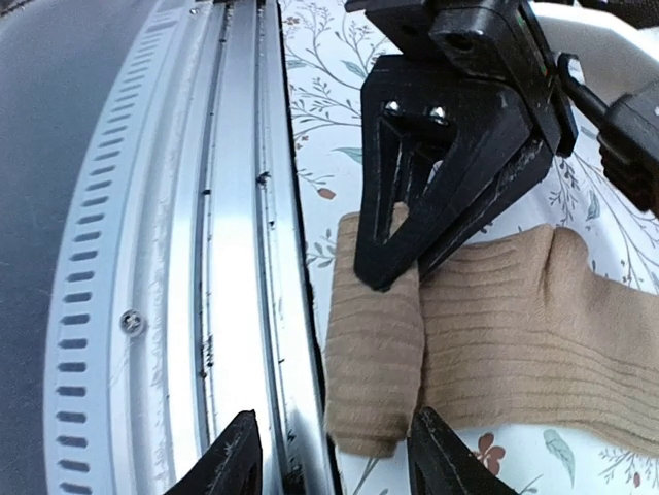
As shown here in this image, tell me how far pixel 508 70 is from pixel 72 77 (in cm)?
31.6

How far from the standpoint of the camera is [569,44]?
79 millimetres

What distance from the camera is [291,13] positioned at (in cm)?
25.5

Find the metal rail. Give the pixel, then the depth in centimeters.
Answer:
(237, 257), 15.0 centimeters

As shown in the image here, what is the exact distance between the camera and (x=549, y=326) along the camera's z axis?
0.127m

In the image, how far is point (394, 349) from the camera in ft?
0.346

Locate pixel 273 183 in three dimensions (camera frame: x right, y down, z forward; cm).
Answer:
(-2.8, -3.0, 16.9)

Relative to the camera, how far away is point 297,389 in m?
0.125

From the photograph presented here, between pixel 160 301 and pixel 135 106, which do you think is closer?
pixel 160 301

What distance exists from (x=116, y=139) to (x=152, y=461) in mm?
177

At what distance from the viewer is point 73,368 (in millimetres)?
120

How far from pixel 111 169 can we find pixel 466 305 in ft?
0.641

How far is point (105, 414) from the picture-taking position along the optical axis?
0.113 meters

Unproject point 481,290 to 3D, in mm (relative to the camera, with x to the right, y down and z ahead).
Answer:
(63, 19, 137)

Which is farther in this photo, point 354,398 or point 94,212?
point 94,212

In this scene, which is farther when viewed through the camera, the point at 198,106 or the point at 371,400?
the point at 198,106

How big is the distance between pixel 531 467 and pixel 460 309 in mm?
76

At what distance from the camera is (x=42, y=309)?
13.1cm
